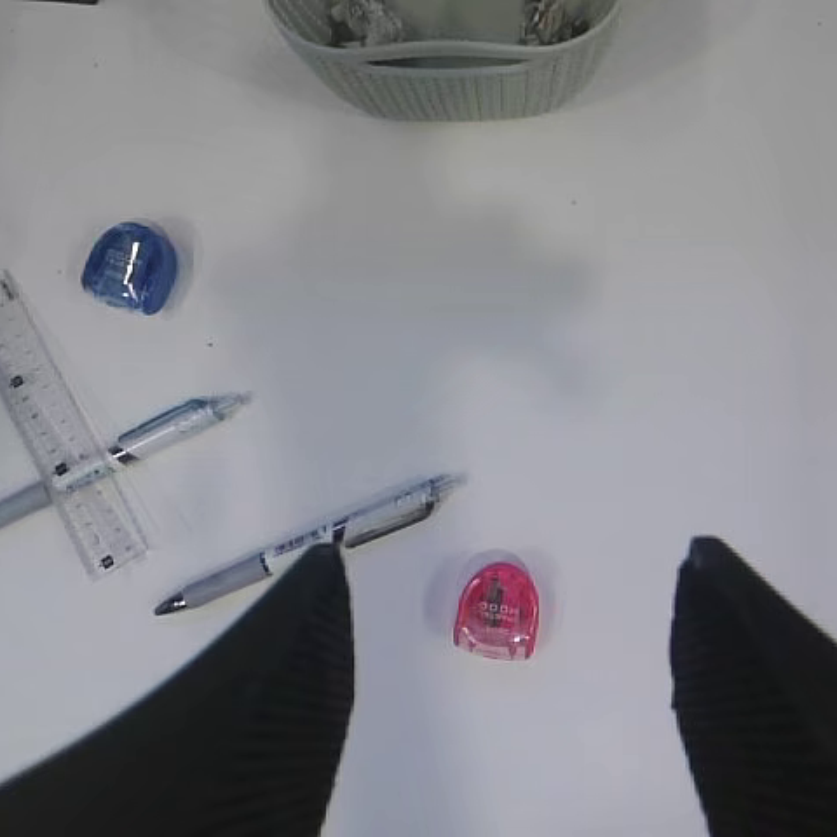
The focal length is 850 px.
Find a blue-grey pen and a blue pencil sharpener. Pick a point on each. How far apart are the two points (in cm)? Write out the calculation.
Blue-grey pen: pixel (403, 506), depth ≈ 39.4 cm
Blue pencil sharpener: pixel (129, 271), depth ≈ 40.2 cm
Gap across the image ≈ 16.8 cm
Depth gap = 40.2 - 39.4 = 0.8 cm
Total distance = √(gap across the image² + depth gap²) = √(16.8² + 0.8²) = 16.8 cm
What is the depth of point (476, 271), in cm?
41.7
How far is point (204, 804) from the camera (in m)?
0.07
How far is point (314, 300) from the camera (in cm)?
41.7
